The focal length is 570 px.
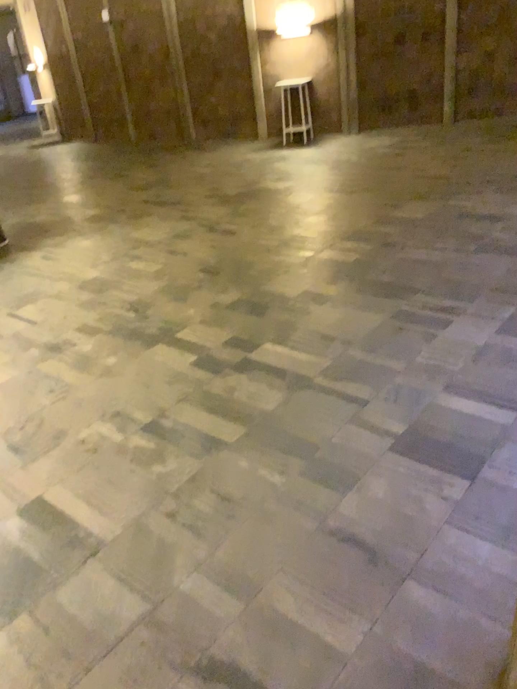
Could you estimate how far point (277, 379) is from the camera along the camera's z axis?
383 cm

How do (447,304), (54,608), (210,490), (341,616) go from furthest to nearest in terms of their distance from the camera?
(447,304) → (210,490) → (54,608) → (341,616)

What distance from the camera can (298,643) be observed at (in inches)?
83.7

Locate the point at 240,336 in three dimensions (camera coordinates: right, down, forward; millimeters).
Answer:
(-137, -4, 4453)

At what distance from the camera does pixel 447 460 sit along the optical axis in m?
2.92

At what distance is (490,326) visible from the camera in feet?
13.6

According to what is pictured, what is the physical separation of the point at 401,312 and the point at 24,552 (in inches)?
123

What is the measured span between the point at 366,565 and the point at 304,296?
291cm

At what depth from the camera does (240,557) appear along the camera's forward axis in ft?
8.30

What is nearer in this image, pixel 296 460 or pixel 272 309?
pixel 296 460

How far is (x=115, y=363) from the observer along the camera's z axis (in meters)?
4.30

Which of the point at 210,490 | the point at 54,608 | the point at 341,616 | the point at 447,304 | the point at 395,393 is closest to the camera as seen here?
the point at 341,616

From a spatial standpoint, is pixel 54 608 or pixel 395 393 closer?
pixel 54 608

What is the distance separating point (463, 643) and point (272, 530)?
3.03ft

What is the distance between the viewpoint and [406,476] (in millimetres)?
2850

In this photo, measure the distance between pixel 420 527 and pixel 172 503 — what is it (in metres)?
1.20

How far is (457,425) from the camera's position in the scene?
10.4ft

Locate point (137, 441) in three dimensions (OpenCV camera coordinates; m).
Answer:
(-0.71, 0.62, 3.38)

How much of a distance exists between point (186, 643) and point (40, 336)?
3368mm

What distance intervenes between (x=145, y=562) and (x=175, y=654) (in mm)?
493

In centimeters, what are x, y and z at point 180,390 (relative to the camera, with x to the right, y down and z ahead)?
(-52, 36, 385)

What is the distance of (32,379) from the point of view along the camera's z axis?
422 centimetres
